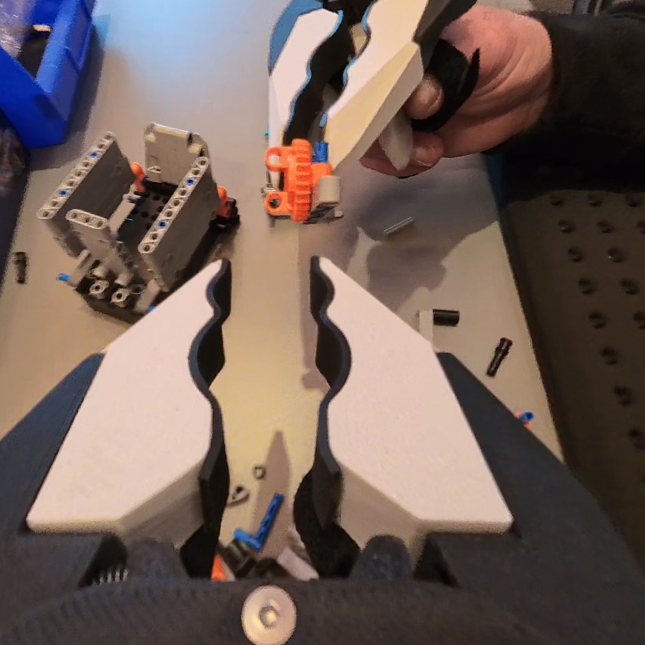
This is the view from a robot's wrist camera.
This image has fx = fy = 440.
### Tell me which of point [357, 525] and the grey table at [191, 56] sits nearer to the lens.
Point [357, 525] is nearer the lens.

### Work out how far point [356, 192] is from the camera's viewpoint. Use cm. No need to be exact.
Roughly 33 centimeters.

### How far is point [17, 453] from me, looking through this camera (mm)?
Estimated at 68 millimeters.

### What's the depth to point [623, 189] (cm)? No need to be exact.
It's 31 centimeters away.

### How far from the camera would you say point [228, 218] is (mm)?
It's roughly 298 millimeters from the lens.

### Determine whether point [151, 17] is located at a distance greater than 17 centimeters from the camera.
Yep

